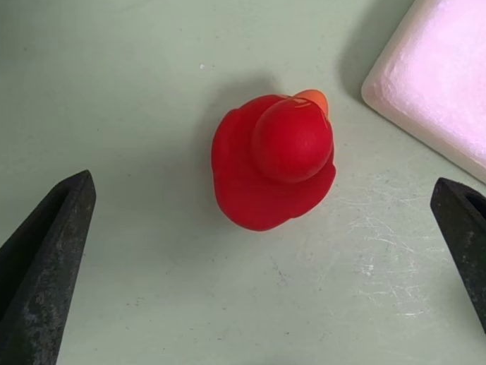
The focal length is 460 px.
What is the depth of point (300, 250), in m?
0.189
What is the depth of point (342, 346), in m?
0.196
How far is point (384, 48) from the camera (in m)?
0.169
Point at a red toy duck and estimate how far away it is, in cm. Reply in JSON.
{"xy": [274, 163], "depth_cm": 14.6}
